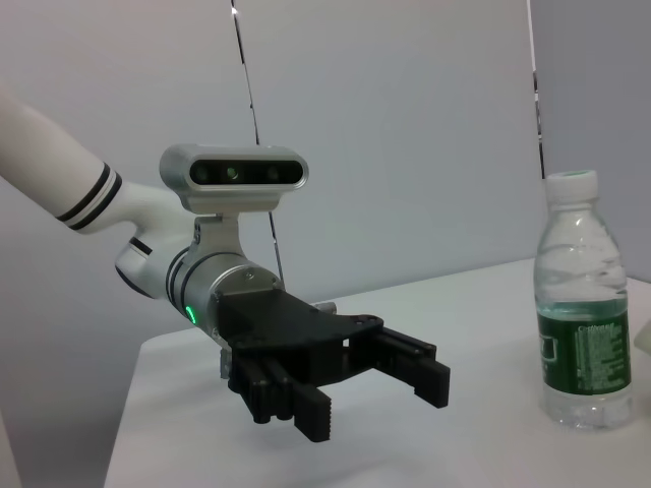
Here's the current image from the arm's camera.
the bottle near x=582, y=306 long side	6.9 inches
